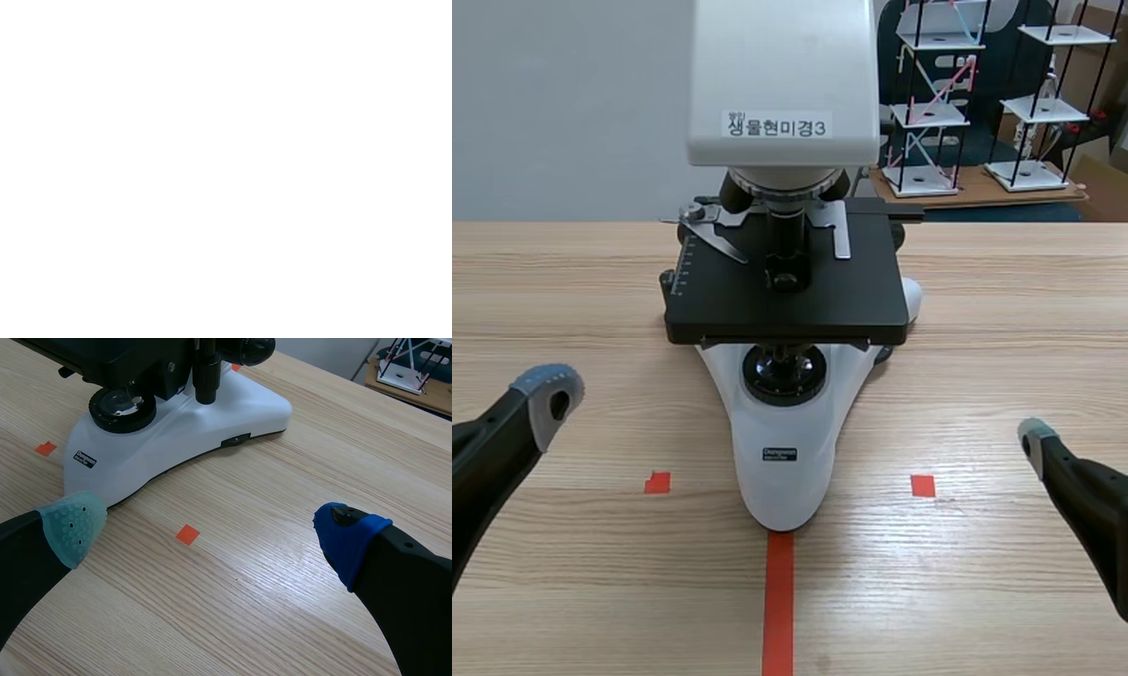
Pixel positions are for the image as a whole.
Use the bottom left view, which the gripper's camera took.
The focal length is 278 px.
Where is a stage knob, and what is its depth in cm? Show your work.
Location: (205, 370)
Edge pixels: (192, 370), (219, 371)
Size in the image = √((219 - 192)² + (371 - 370)²) = 27 px
Physical size ≈ 2.6 cm
Depth = focal length · physical size / size in the image = 278 · 2.6 / 27 = 26.8 cm
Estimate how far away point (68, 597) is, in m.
0.258
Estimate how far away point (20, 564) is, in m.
0.084
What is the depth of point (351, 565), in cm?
9.6
